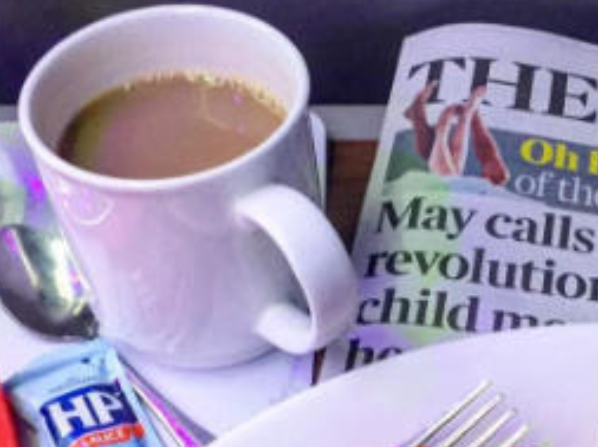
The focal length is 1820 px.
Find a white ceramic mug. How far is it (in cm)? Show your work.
Position in the image: (195, 223)
Opposite edges: (105, 20), (265, 346)
Apparent size = sqrt((265 - 105)^2 + (346 - 20)^2) = 363 px
Physical size: about 11.0 cm
Depth = focal length * physical size / apparent size = 1820 * 11.0 / 363 = 55.2 cm
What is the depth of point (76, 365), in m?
0.58
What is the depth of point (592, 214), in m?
0.62
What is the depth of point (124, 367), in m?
0.58
